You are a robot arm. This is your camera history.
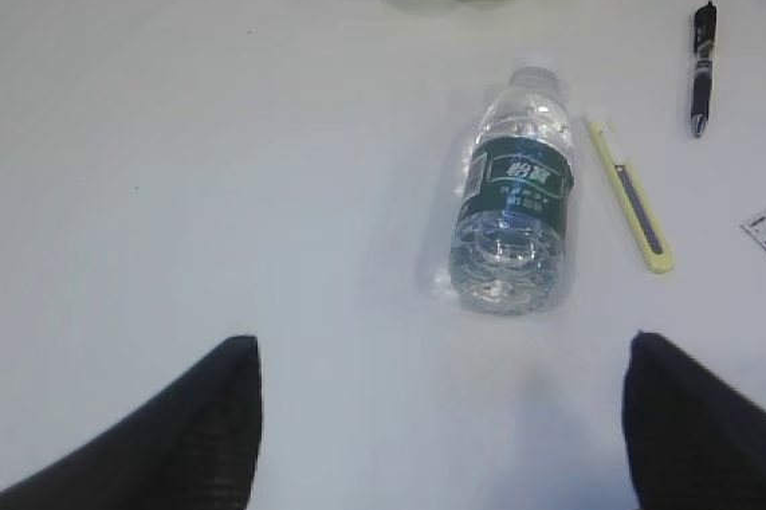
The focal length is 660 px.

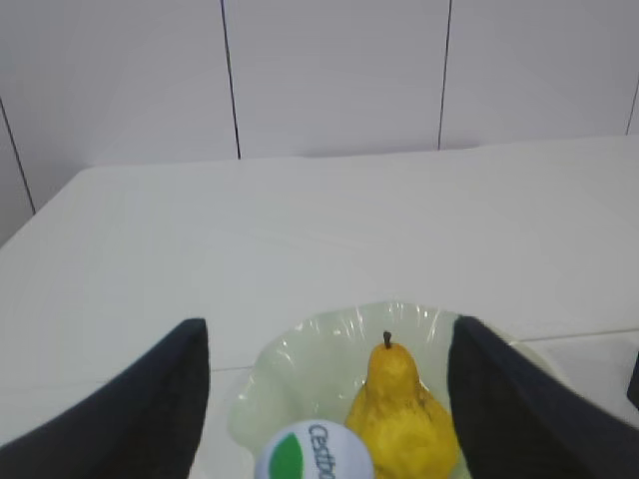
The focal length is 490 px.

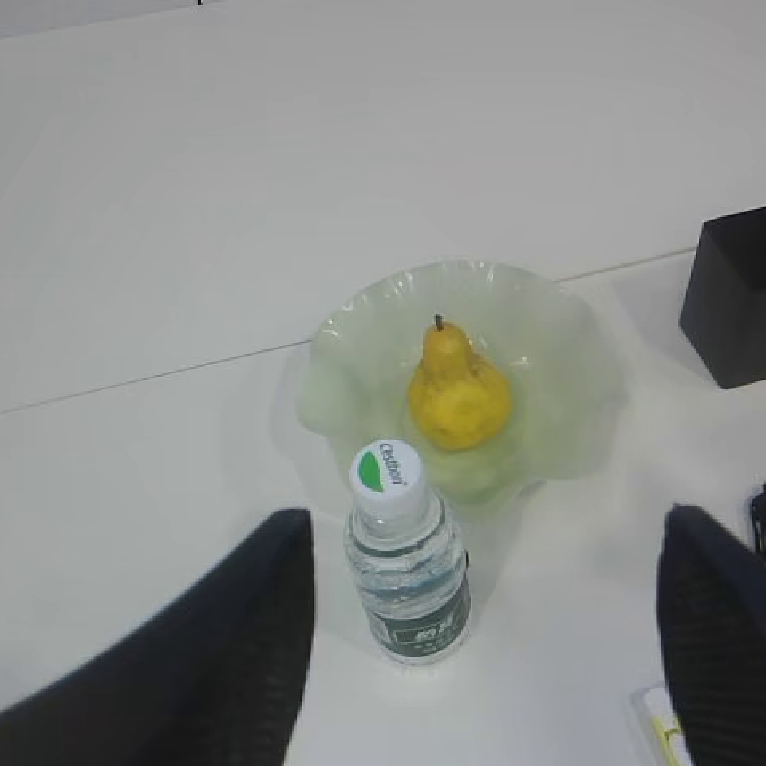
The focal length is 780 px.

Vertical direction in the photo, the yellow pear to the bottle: down.
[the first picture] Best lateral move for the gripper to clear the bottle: left.
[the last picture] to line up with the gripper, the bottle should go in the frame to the right.
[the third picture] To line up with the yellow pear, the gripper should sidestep left.
